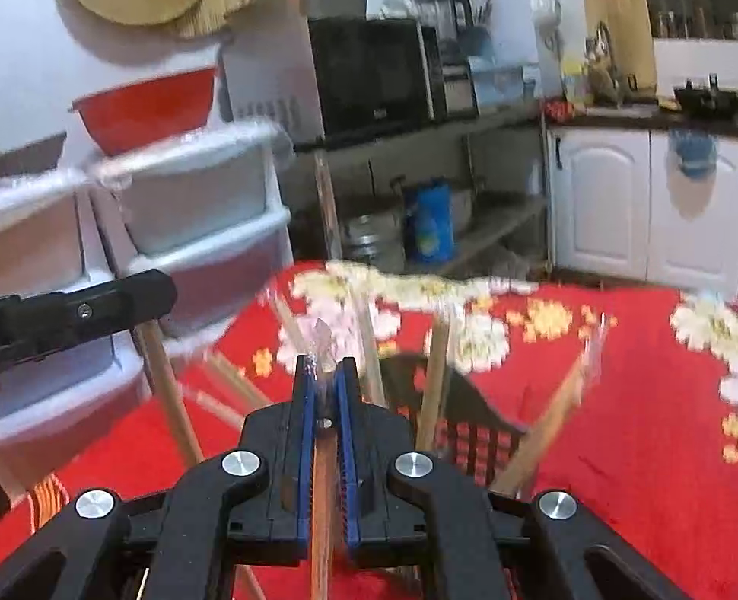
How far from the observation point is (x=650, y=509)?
29.8 cm

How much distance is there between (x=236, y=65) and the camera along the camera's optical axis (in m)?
0.98

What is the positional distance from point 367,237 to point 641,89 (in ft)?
5.46

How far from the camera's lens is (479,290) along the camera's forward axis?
674 mm

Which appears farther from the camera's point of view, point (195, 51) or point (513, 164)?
point (513, 164)

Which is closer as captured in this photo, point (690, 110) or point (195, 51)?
point (195, 51)

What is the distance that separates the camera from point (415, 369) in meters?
0.30

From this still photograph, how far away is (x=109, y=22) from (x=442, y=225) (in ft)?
3.20

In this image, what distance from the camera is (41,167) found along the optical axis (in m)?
0.58

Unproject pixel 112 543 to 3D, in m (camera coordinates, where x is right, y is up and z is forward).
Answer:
(-0.039, -0.040, 0.058)

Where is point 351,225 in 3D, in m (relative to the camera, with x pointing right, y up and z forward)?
(-0.036, 0.160, 0.999)

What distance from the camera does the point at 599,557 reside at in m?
0.06

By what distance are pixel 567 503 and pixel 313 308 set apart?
2.023ft

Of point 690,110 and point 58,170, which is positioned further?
point 690,110

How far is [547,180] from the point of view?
67.96 inches

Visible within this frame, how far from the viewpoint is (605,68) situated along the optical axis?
1.65 meters

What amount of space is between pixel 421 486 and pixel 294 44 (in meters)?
0.94

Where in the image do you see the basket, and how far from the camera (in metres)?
(470,435), 0.296 metres
